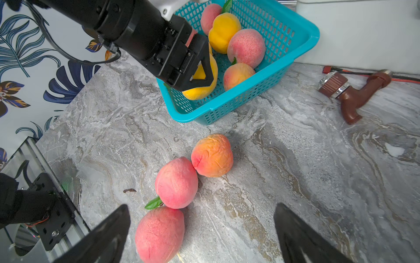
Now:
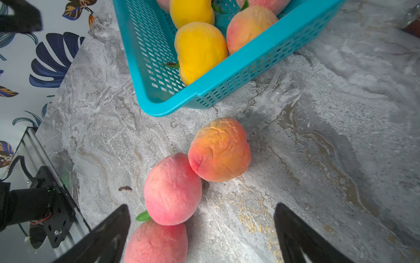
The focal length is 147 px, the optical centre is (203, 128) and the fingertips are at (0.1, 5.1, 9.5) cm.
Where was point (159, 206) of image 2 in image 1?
[170, 189]
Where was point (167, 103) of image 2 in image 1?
[188, 114]
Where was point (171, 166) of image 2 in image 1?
[179, 163]
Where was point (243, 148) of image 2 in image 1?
[228, 152]
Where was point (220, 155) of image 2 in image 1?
[214, 156]
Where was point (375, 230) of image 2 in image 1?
[308, 208]
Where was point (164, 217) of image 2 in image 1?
[172, 198]
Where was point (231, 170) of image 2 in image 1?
[220, 166]
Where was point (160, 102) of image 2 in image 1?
[184, 113]
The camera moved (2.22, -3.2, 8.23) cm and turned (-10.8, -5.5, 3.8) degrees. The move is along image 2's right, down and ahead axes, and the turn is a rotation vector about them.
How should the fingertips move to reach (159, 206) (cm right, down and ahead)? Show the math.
Same point in image 1: (170, 189)
Lens distortion: small
Without the rotation = (170, 189) rotated by (10.8, 5.5, -3.8) degrees = (189, 159)
Parallax in y = 159 - 206 = -47 px
Pixels from centre = 159 - 128 = 31 px
Depth = (focal length · move down - pixels from centre · move ahead) / parallax = (147 · (-3.2) - 31 · 8.23) / (-47) = (-470.4 - 255.13) / (-47) = -725.53 / (-47) = 15.4 cm
Right of the camera ≈ -4.6 cm
Down from the camera ≈ 7.5 cm
Offset = (right, down, depth) - fingertips = (-4.6, 7.5, 15.4) - (0.1, 5.1, 9.5) = (-4.7, 2.4, 5.9) cm
Between the fingers? no
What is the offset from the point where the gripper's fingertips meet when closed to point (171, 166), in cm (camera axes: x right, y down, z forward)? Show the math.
Same point in image 1: (179, 163)
Lens distortion: small
Without the rotation = (179, 163) rotated by (10.8, 5.5, -3.8) degrees = (195, 135)
Parallax in y = 135 - 166 = -31 px
Pixels from centre = 135 - 128 = 7 px
Depth = (focal length · move down - pixels from centre · move ahead) / parallax = (147 · (-3.2) - 7 · 8.23) / (-31) = (-470.4 - 57.61) / (-31) = -528.01 / (-31) = 17.0 cm
Right of the camera ≈ -3.7 cm
Down from the camera ≈ 4.1 cm
Offset = (right, down, depth) - fingertips = (-3.7, 4.1, 17.0) - (0.1, 5.1, 9.5) = (-3.8, -1.0, 7.5) cm
Between the fingers? no
